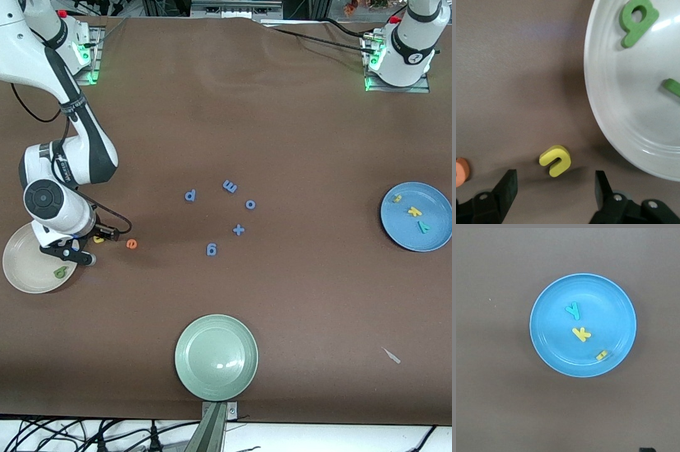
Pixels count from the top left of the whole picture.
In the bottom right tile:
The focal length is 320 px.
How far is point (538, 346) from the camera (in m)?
0.606
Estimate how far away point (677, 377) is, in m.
0.636
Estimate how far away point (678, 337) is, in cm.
61.8
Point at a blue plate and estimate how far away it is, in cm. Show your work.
Position in the image: (546, 339)
Edge pixels: (529, 325), (636, 325)
Apparent span = 636 - 529 = 107 px
True span ≈ 19.9 cm
Distance from the camera = focal length * true span / apparent span = 320 * 19.9 / 107 = 59.5 cm
